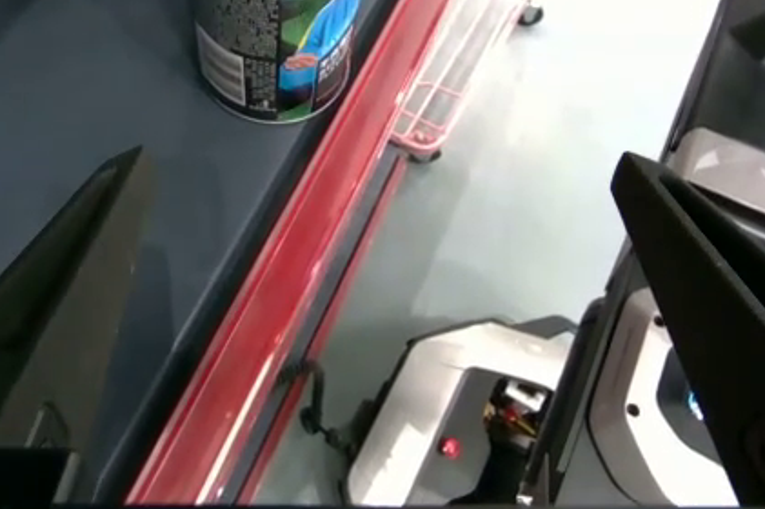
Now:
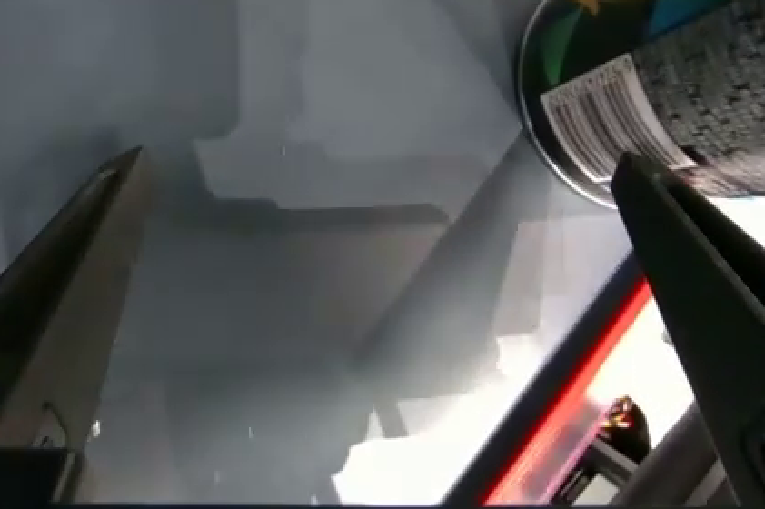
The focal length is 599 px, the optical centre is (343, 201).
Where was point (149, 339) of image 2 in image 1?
[3, 243]
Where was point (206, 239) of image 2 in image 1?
[32, 182]
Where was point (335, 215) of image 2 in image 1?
[112, 153]
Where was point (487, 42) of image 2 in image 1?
[191, 45]
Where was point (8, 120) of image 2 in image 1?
out of view
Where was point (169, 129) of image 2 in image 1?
[2, 130]
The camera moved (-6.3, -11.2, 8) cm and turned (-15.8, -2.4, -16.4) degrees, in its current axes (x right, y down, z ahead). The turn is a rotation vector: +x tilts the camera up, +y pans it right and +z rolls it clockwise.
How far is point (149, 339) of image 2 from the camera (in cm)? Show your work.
Same point in image 1: (3, 243)
Lens distortion: small
Without the rotation = (3, 243) rotated by (15.8, 2.4, 16.4) degrees = (48, -18)
Parallax in y = -18 - 339 = -357 px
Pixels from centre = -18 - 201 = -219 px
Depth = (focal length · move down - pixels from centre · move ahead) / parallax = (599 · (-11.2) - (-219) · 8) / (-357) = (-6708.8 - (-1752)) / (-357) = -4956.8 / (-357) = 13.9 cm
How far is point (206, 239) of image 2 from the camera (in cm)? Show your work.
Same point in image 1: (32, 182)
Lens distortion: small
Without the rotation = (32, 182) rotated by (15.8, 2.4, 16.4) degrees = (86, -75)
Parallax in y = -75 - 239 = -314 px
Pixels from centre = -75 - 201 = -276 px
Depth = (focal length · move down - pixels from centre · move ahead) / parallax = (599 · (-11.2) - (-276) · 8) / (-314) = (-6708.8 - (-2208)) / (-314) = -4500.8 / (-314) = 14.3 cm
